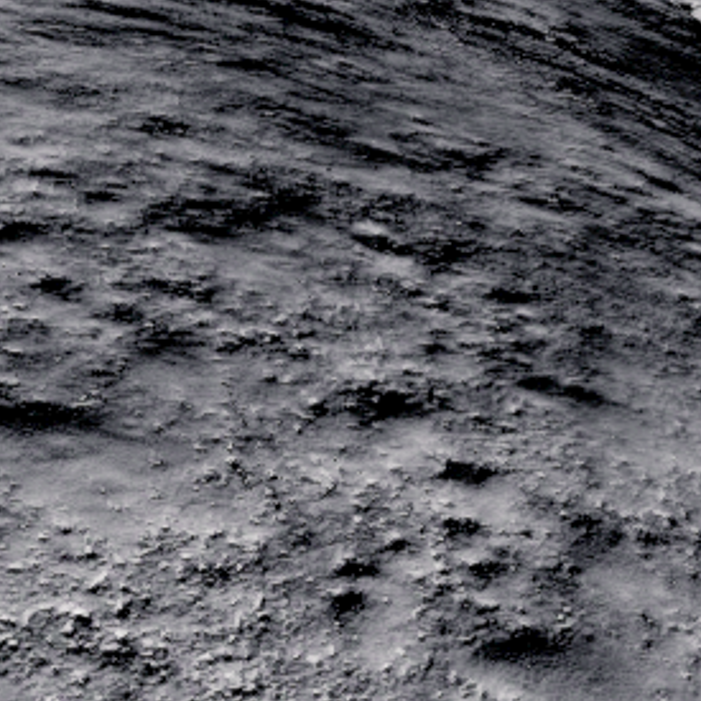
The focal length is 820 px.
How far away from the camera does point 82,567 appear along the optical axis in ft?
16.4

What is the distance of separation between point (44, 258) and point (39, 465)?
292 cm

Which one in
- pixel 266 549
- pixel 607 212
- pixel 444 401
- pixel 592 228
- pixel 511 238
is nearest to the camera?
pixel 266 549

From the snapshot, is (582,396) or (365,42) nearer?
(582,396)

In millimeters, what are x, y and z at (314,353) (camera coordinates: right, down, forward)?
(-396, 70, 8313)

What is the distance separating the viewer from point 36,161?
9509 millimetres

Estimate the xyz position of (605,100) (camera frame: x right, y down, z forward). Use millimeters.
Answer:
(6025, -5879, 23704)

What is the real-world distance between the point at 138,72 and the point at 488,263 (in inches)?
237

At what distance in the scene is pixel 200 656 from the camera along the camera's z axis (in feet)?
15.6

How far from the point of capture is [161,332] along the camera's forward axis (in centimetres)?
762

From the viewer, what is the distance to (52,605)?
4.65 metres

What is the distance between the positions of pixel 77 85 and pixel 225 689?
9742 mm

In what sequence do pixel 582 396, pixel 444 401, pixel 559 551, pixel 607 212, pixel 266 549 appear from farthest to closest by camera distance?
pixel 607 212 > pixel 582 396 > pixel 444 401 > pixel 559 551 > pixel 266 549

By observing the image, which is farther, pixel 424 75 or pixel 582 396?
pixel 424 75

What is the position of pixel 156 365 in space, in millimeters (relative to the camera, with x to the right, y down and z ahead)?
(-1732, 147, 7170)

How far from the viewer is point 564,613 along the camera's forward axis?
643 cm

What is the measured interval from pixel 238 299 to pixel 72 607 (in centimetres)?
446

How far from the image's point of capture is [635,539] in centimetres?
772

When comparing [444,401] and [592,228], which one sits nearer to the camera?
[444,401]

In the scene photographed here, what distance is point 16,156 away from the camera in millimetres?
9445

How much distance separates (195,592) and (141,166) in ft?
21.8

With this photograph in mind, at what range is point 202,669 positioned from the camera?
469cm

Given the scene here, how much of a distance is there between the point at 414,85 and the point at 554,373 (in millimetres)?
9851
